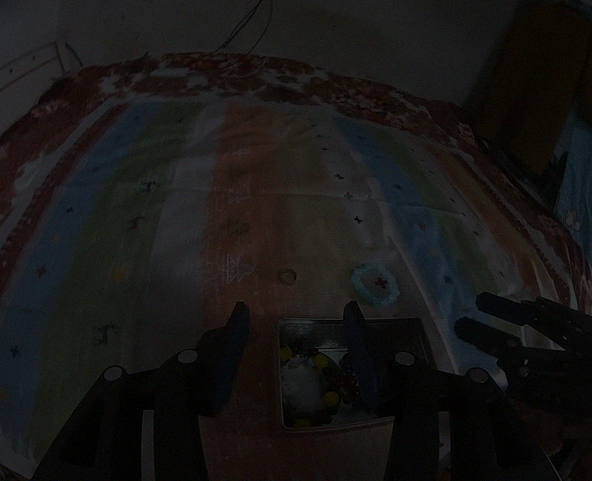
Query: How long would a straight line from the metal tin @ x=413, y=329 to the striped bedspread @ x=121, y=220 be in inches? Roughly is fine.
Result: ~15in.
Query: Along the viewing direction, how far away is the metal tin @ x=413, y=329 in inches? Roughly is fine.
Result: ~9in.
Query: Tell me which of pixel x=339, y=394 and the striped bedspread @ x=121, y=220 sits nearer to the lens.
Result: Pixel x=339, y=394.
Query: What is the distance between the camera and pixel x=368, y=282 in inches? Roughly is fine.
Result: ~13in.
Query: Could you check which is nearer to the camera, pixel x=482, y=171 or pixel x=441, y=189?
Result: Pixel x=441, y=189.
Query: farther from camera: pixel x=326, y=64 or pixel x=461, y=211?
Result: Pixel x=326, y=64.
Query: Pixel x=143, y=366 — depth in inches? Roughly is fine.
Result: ~7in.
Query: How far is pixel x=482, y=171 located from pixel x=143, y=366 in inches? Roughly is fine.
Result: ~47in.
